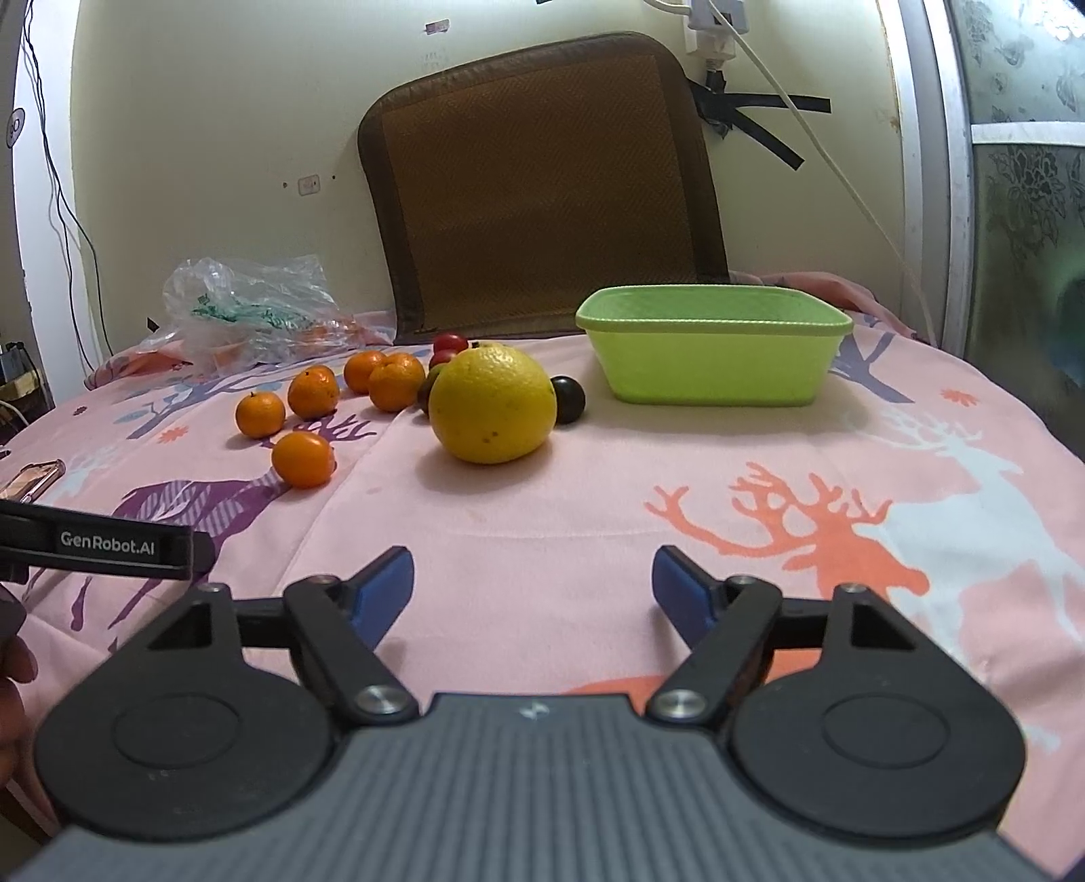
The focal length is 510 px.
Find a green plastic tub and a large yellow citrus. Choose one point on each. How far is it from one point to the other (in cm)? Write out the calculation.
Green plastic tub: at (712, 345), depth ≈ 26.3 cm
Large yellow citrus: at (493, 403), depth ≈ 23.2 cm
Gap in the image plane ≈ 12.3 cm
Depth gap = 26.3 − 23.2 = 3.1 cm
Total distance = √(gap in the image plane² + depth gap²) = √(12.3² + 3.1²) = 12.7 cm
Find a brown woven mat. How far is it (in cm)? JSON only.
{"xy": [542, 190], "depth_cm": 51.2}
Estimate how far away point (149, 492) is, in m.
0.260
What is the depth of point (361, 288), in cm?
61.1
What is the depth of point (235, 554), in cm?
20.0
